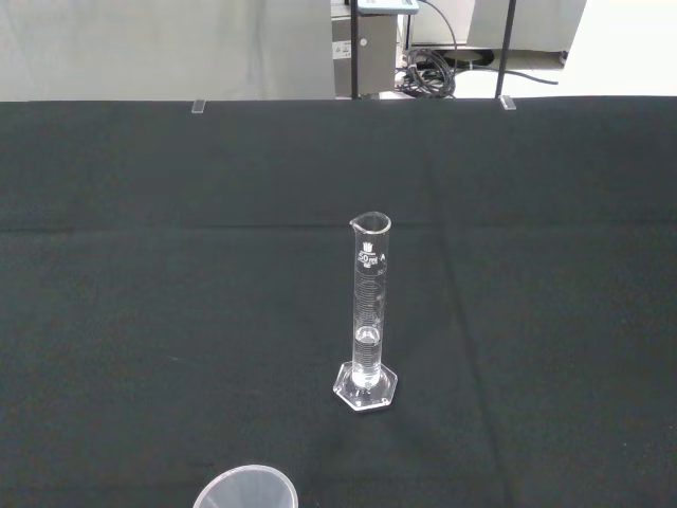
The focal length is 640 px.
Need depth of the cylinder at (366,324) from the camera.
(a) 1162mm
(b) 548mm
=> b
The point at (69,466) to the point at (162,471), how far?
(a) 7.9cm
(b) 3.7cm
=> a
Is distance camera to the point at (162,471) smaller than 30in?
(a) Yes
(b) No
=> a
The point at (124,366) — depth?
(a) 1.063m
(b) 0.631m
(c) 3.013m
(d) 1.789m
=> b
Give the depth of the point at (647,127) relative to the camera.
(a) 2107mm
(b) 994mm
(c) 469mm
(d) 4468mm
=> b
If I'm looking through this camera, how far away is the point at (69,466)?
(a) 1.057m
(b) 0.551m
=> b
